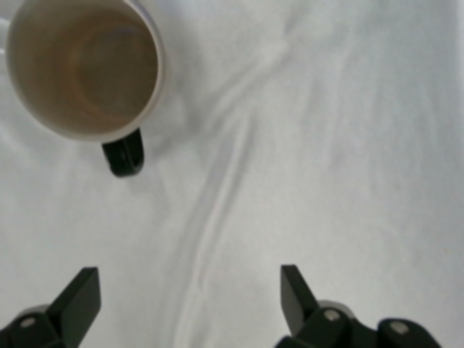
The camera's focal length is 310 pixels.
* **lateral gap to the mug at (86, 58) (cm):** left: 9.3
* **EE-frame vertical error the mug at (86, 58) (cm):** up: 13.1
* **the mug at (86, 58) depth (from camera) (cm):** 25.6
